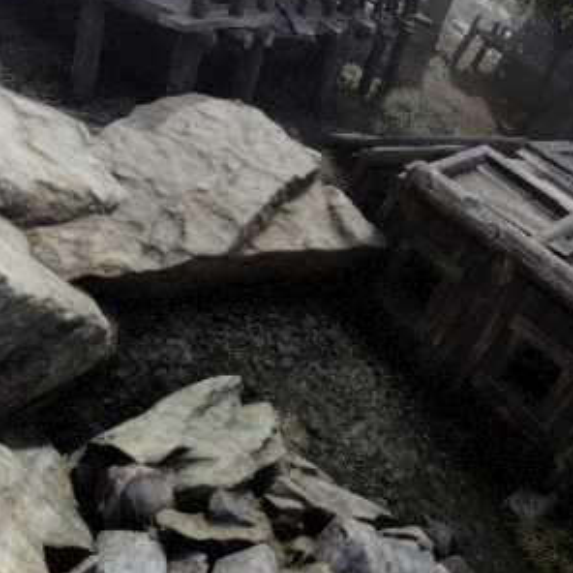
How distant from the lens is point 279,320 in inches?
396

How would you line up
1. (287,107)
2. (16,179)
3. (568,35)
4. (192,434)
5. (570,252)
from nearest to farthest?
(192,434) < (16,179) < (570,252) < (287,107) < (568,35)

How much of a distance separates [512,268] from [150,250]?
4.98 meters

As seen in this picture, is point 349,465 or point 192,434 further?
point 349,465

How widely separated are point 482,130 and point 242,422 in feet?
69.3

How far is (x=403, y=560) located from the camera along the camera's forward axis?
21.1ft

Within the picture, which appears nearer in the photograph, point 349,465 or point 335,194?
point 349,465

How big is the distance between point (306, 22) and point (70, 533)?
1227cm

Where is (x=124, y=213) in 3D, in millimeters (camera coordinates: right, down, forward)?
(-1898, -864, 7914)

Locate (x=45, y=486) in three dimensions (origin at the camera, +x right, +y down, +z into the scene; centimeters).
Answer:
(-203, 174, 560)

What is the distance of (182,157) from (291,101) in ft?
32.6

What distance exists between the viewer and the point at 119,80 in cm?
1447

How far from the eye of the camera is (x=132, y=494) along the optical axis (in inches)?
223

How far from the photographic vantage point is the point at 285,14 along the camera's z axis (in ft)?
46.5

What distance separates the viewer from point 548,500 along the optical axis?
8.77m

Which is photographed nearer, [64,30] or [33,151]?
[33,151]

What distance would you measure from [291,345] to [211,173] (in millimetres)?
2842

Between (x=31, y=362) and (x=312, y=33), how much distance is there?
10.2m

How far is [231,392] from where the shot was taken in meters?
7.99

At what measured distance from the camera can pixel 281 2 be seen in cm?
1474

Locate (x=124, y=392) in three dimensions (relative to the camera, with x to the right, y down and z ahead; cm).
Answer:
(-191, 130, 782)

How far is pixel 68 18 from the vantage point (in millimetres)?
15345

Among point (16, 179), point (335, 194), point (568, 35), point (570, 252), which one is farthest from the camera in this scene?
point (568, 35)
